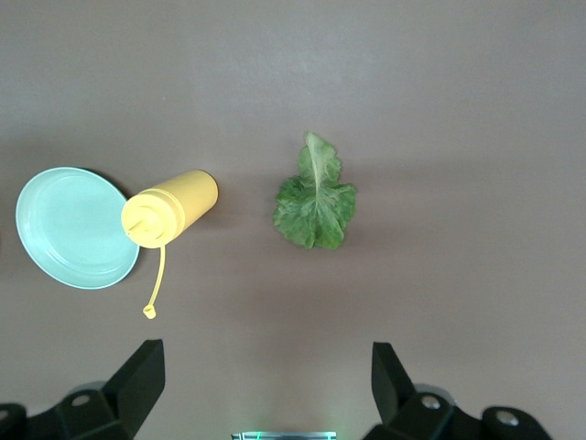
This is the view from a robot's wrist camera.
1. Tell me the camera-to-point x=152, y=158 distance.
approximately 52.9cm
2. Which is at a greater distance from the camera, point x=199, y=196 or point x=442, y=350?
point x=442, y=350
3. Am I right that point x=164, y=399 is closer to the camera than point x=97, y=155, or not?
no
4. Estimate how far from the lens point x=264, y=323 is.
approximately 59.7cm
